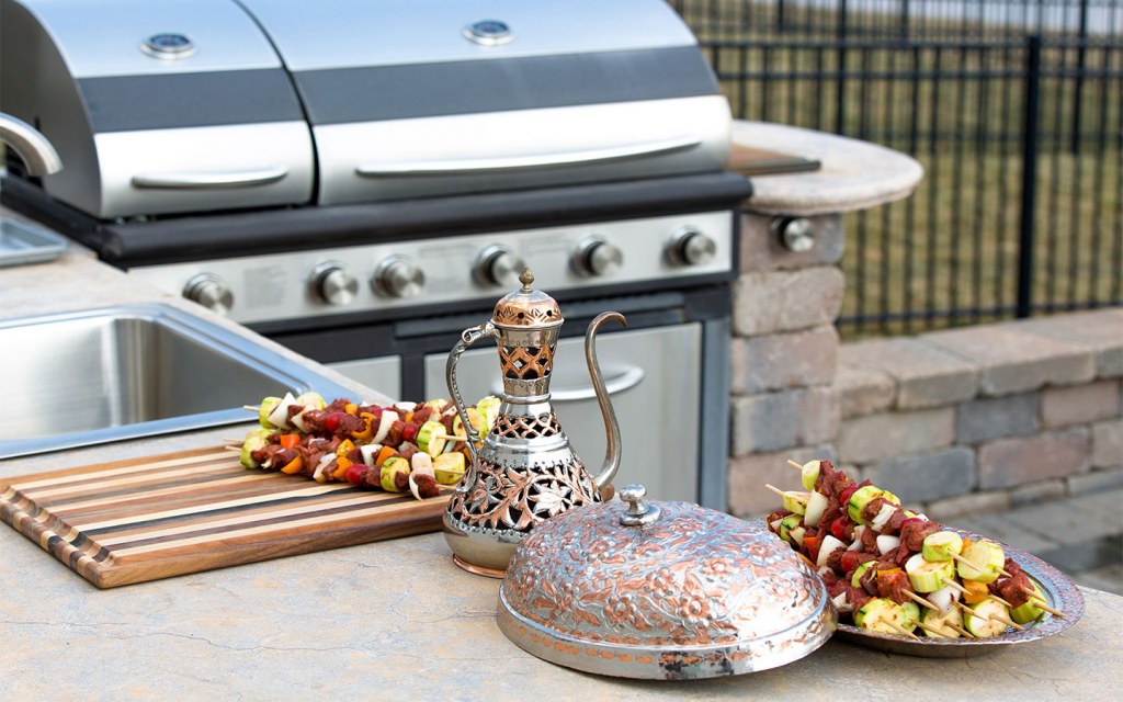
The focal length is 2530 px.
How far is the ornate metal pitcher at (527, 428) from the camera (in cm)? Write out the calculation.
Edge pixels: (520, 274), (508, 565)
Actual span ≈ 26.7 cm
Apparent span = √((520 - 508)² + (565 - 274)²) = 291 px
Distance from the camera = focal length × actual span / apparent span = 2530 × 26.7 / 291 = 232.1 cm
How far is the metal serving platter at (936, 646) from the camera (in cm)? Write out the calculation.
Edge pixels: (836, 634), (1085, 604)
Actual span ≈ 21.3 cm
Apparent span = √((1085 - 836)² + (634 - 604)²) = 251 px
Distance from the camera = focal length × actual span / apparent span = 2530 × 21.3 / 251 = 214.7 cm
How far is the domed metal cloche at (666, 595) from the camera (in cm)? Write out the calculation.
Edge pixels: (515, 550), (831, 638)
Actual span ≈ 27.5 cm
Apparent span = √((831 - 515)² + (638 - 550)²) = 328 px
Distance from the camera = focal length × actual span / apparent span = 2530 × 27.5 / 328 = 212.1 cm
